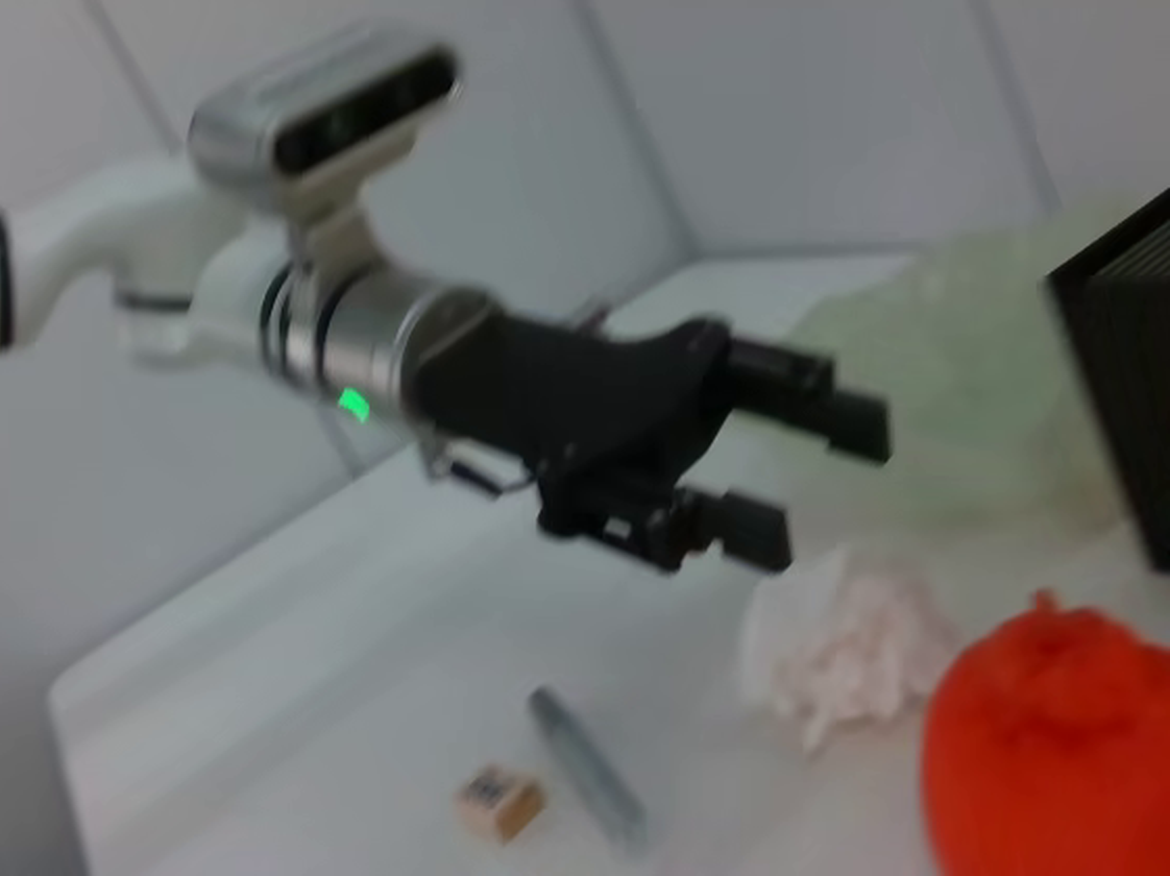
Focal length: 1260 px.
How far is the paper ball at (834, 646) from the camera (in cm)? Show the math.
Physical size ≈ 7.2 cm
Opposite edges: (752, 703), (924, 585)
Apparent size = √((924 − 752)² + (703 − 585)²) = 209 px
Depth = focal length × physical size ÷ apparent size = 1260 × 7.2 ÷ 209 = 43.4 cm
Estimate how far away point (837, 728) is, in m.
0.427
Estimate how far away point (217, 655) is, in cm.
76.2
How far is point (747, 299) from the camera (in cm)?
90.6
